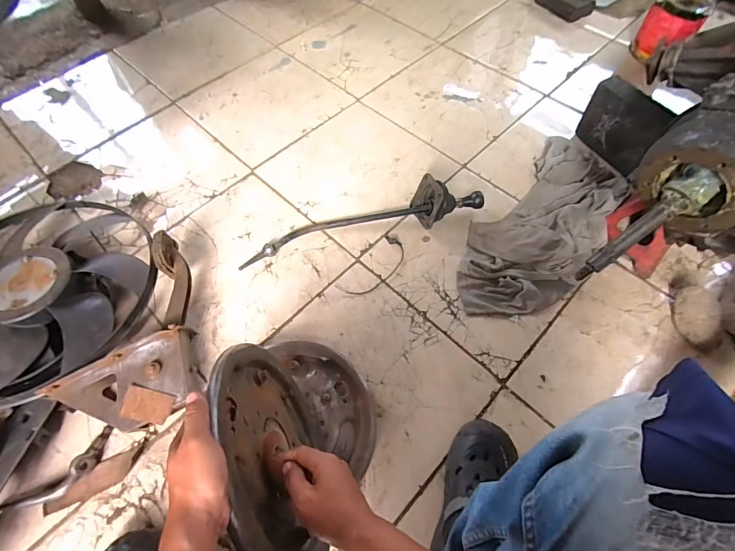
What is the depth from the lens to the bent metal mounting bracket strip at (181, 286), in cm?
75.2
